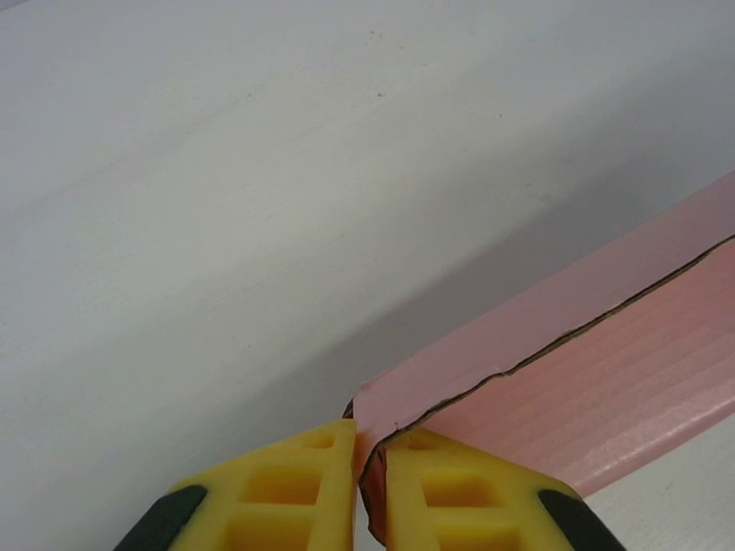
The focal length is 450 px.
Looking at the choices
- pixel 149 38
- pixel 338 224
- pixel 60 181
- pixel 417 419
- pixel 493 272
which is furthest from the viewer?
pixel 149 38

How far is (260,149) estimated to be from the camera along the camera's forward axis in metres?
0.302

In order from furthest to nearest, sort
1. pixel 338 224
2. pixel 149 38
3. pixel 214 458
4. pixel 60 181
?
pixel 149 38 → pixel 60 181 → pixel 338 224 → pixel 214 458

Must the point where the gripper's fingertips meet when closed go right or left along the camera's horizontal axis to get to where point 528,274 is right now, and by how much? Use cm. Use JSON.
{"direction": "right", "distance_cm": 8.5}

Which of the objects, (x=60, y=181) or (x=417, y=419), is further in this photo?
(x=60, y=181)

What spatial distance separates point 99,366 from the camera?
0.235 meters

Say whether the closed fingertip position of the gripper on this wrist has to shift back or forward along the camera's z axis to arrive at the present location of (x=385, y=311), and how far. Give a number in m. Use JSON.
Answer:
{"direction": "forward", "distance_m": 0.141}

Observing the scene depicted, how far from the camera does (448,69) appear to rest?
323mm

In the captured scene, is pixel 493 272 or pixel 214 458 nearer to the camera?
pixel 214 458

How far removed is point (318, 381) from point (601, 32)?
1.053 ft

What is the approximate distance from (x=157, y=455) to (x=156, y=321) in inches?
2.78

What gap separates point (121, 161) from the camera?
310mm

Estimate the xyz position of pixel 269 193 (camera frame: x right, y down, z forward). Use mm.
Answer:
(-59, -51, 282)

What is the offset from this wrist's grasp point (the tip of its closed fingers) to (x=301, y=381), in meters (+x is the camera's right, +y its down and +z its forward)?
(-0.032, 0.017, 0.127)

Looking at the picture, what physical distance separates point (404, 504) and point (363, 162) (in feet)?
0.817

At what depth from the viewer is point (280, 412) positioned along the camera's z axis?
21.4 cm

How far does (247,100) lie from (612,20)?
0.912 feet

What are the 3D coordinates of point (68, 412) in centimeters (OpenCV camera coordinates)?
(-14.8, 6.9, 22.4)

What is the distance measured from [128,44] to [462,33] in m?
0.279

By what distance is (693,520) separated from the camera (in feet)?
0.578

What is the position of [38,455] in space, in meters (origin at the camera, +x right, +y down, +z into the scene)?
(-0.157, 0.086, 0.215)

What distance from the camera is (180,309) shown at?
247mm

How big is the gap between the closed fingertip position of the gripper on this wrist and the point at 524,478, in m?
0.034

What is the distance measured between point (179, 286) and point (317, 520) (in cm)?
22.1

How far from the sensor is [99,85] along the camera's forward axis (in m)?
0.355

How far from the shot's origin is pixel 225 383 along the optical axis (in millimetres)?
223

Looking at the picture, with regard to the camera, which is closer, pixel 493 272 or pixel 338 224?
pixel 493 272
